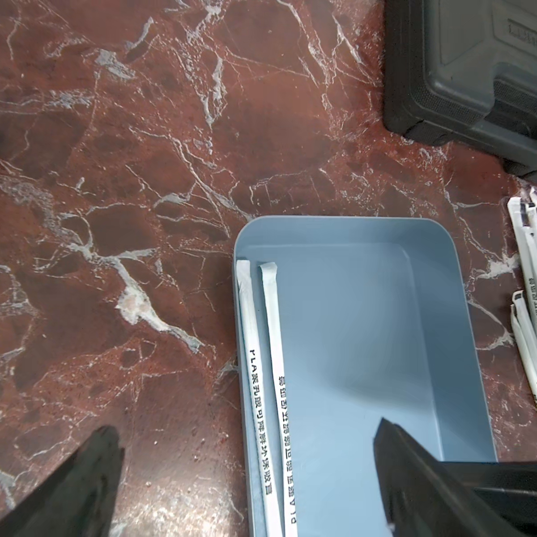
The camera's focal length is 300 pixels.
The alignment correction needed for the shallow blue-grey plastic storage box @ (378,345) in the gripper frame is 109 millimetres to the right and 80 millimetres down.
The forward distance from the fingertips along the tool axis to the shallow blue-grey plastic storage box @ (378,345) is 133 millimetres.
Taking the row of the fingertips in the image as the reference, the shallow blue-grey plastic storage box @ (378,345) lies above it.
